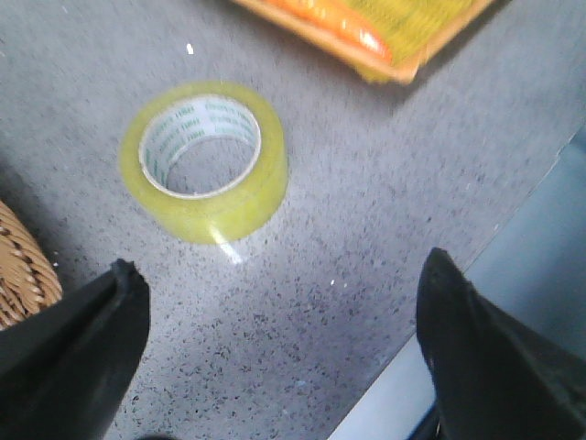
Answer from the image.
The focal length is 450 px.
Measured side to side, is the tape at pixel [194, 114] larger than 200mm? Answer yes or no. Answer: No
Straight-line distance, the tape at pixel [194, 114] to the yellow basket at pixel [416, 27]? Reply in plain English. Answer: About 203mm.
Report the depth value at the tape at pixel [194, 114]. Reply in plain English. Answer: The tape at pixel [194, 114] sits about 331mm away.
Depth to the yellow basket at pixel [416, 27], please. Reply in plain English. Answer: Maybe 385mm.
